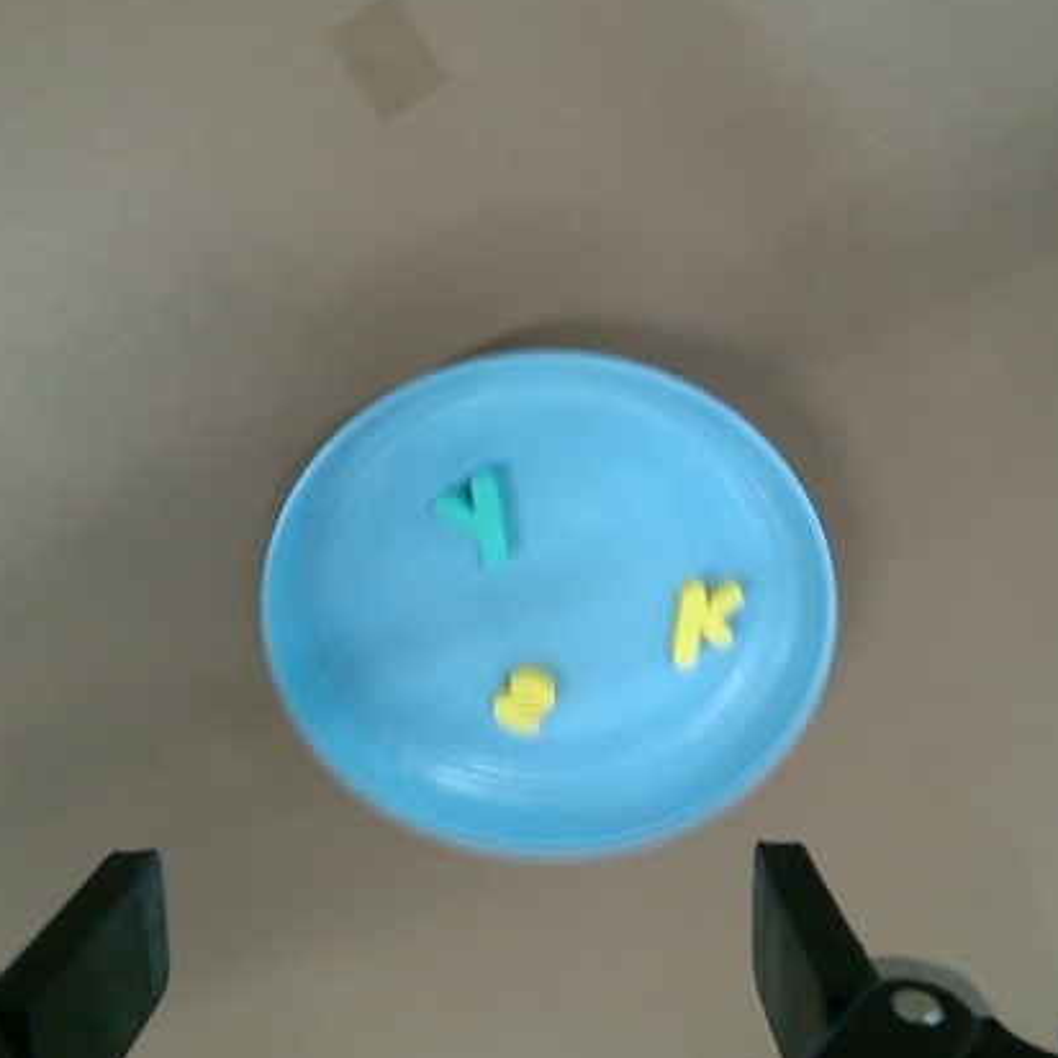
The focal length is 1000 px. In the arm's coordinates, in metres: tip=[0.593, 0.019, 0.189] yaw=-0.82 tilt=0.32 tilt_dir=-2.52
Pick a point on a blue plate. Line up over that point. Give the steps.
Blue plate: at (640, 489)
Where the gripper would land: (518, 450)
Gap right in the picture ~ 0.042 m
Gap up in the picture ~ -0.015 m
Picture right, in the arm's axes = (cos(yaw), sin(yaw)) = (cos(-0.82), sin(-0.82)) = (0.682, -0.731)
Picture up, in the arm's axes = (-sin(yaw), cos(yaw)) = (0.731, 0.682)
Move = gap right * picture right + gap up * picture up = 0.042 * (0.682, -0.731) + (-0.015) * (0.731, 0.682) = (0.018, -0.041) m
Target = tip + move = (0.593, 0.019) + (0.018, -0.041) = (0.611, -0.022) m
Distance to move = sqrt(0.018**2 + (-0.041)**2) = 0.045 m
Lined up already (within 0.02 m)? 0.045 >= 0.02, so no
